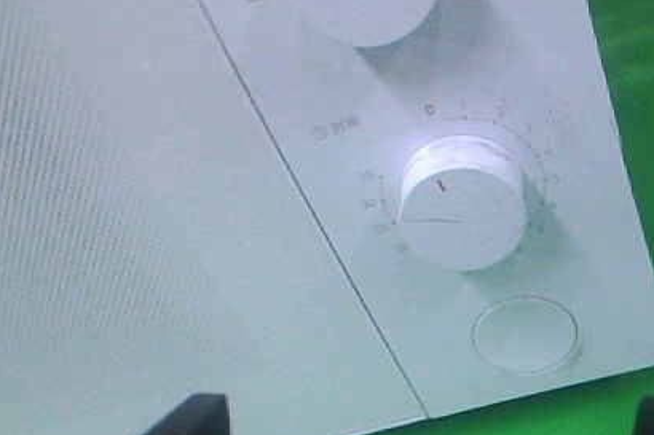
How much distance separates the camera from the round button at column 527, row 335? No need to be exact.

27 centimetres

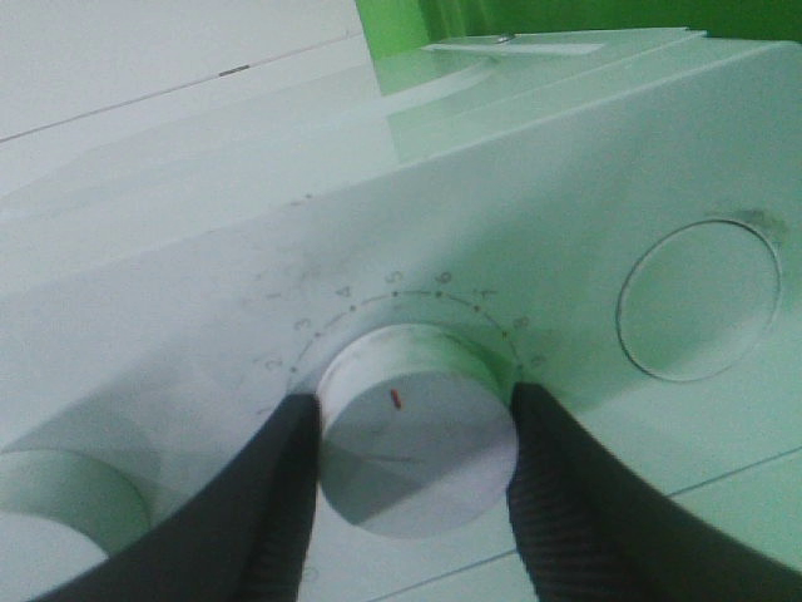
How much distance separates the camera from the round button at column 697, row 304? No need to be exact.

13 centimetres

